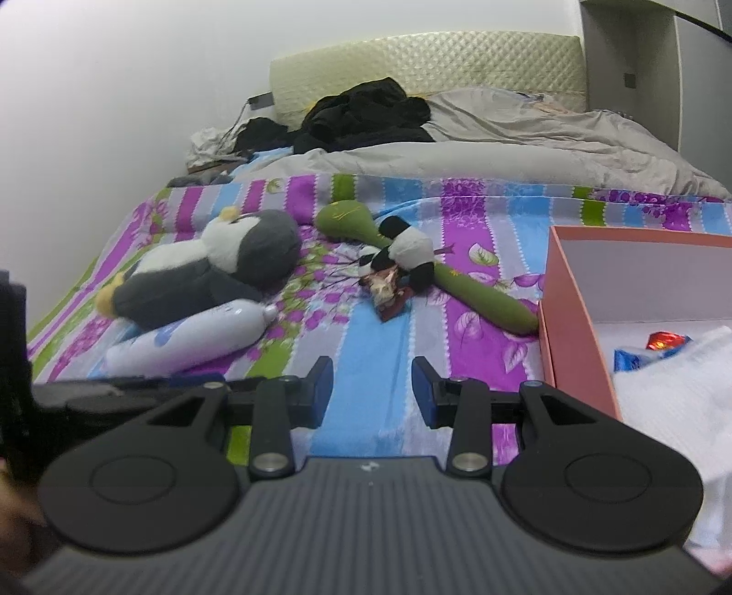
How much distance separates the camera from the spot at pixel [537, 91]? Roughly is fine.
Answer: 5 feet
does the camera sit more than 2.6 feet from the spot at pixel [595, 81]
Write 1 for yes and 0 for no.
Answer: 1
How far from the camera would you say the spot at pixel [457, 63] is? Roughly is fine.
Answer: 5 feet
